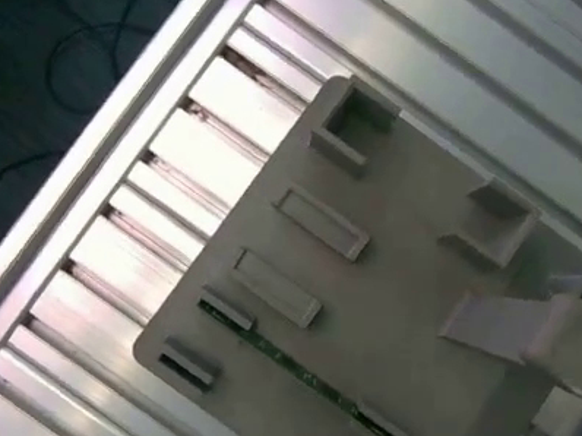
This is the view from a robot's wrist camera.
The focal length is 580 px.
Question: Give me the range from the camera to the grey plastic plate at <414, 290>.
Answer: 335mm

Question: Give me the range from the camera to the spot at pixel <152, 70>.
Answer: 355mm

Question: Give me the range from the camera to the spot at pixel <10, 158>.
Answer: 1171mm

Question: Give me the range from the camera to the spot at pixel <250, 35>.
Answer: 359mm

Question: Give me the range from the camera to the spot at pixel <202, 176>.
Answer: 350mm

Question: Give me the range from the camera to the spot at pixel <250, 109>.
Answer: 354mm

